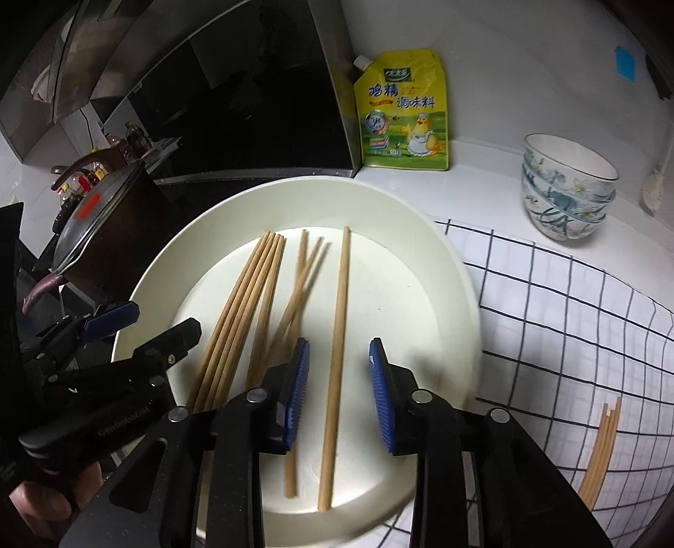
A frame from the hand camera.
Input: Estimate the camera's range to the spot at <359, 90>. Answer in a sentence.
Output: The estimated depth of the spot at <359, 90> from the camera is 27.6 cm.
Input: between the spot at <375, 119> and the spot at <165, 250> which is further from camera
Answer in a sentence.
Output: In terms of distance to the camera, between the spot at <375, 119> and the spot at <165, 250> the larger belongs to the spot at <375, 119>.
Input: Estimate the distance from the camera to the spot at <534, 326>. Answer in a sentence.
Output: Measured from the camera, the spot at <534, 326> is 17.8 cm away.
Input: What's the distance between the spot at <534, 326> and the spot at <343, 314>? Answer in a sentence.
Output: The direct distance between the spot at <534, 326> and the spot at <343, 314> works out to 17.1 cm.
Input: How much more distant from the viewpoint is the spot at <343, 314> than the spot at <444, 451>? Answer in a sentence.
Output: Along the optical axis, the spot at <343, 314> is offset behind the spot at <444, 451> by 14.7 cm.
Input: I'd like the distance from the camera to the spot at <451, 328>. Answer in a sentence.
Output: The spot at <451, 328> lies at roughly 15.1 cm from the camera.
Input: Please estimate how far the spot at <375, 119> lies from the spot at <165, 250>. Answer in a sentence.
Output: The segment joining the spot at <375, 119> and the spot at <165, 250> has a length of 30.6 cm.
